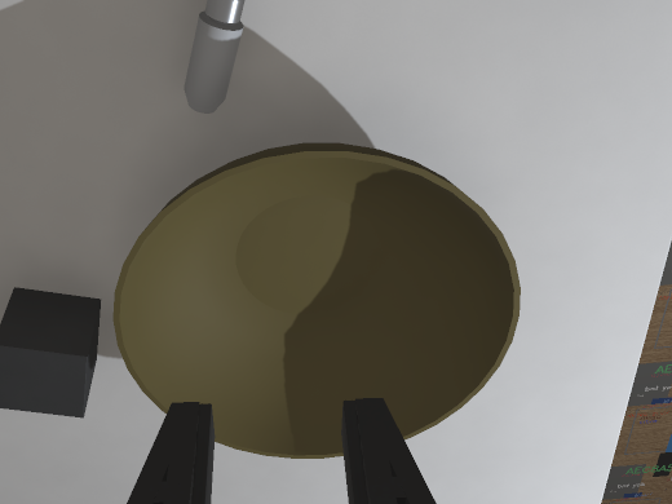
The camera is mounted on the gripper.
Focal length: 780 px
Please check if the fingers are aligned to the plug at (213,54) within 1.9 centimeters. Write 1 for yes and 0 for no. 0
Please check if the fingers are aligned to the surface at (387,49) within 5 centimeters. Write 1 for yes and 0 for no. 0
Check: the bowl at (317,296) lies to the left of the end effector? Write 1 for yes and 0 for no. 0
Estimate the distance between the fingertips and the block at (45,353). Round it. 30 centimeters.
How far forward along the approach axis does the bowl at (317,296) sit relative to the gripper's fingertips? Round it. 26 centimeters.
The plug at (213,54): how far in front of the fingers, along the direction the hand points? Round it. 24 centimeters.
